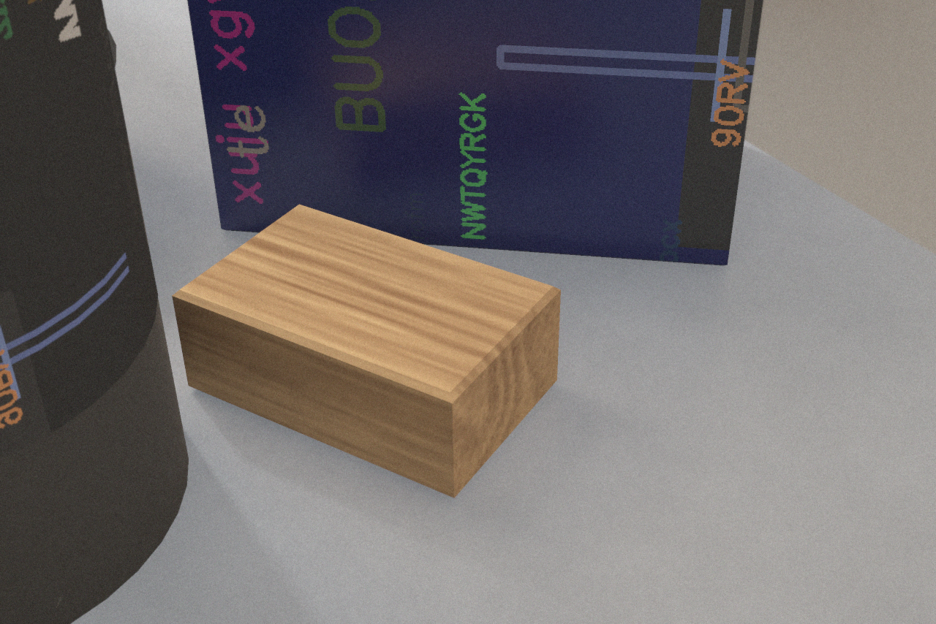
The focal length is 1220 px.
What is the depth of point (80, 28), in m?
0.18
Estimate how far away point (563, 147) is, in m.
0.29
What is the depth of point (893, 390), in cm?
26.1
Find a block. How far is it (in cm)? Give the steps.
Position in the image: (372, 344)
Edges: (210, 268), (534, 405)
Size in pixels = √((534 - 210)² + (405 - 268)²) = 352 px
Actual size ≈ 7.3 cm
Distance from the camera = focal length · actual size / size in pixels = 1220 · 7.3 / 352 = 25.3 cm
